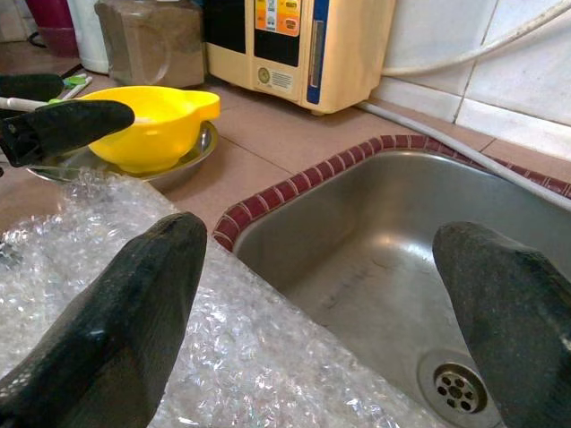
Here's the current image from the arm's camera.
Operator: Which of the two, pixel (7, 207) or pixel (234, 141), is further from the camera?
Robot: pixel (234, 141)
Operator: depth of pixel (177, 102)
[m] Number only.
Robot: 0.35
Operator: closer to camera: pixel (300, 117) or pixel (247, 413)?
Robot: pixel (247, 413)
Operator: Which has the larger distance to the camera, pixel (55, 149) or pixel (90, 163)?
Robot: pixel (90, 163)
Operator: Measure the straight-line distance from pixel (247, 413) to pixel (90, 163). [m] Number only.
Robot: 0.27
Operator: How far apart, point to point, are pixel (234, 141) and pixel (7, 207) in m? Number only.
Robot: 0.21
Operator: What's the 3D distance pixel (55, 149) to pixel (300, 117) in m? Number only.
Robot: 0.30
